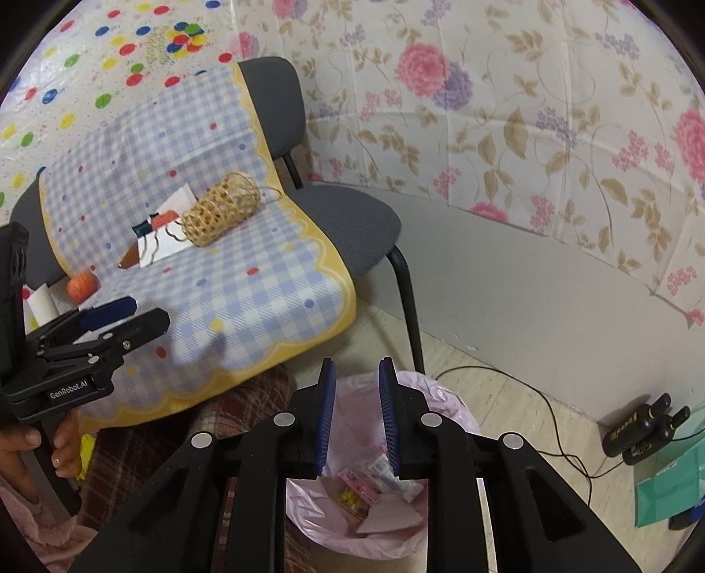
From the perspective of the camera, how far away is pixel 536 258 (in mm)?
417

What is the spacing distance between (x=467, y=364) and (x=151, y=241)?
79.6 cm

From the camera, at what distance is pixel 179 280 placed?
0.310m

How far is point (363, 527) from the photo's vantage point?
12.48 inches

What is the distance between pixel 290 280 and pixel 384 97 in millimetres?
429

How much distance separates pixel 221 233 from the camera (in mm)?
403

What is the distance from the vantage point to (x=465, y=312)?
63.0 centimetres

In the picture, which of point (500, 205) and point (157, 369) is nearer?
point (157, 369)

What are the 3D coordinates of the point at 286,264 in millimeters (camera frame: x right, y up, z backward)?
(-77, 41, -296)

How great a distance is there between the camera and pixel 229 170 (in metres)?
0.482

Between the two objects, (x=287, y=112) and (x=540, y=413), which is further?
(x=540, y=413)

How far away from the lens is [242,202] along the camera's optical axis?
41.0 centimetres

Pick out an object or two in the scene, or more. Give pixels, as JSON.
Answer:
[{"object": "pink-bagged trash bin", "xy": [445, 410]}, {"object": "orange ball", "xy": [81, 284]}]

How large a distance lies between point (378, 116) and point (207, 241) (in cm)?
41.2

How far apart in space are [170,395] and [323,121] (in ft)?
2.158

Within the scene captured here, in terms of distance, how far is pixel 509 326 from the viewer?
550 millimetres

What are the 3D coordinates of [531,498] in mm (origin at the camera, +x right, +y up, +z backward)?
(42, -47, -41)
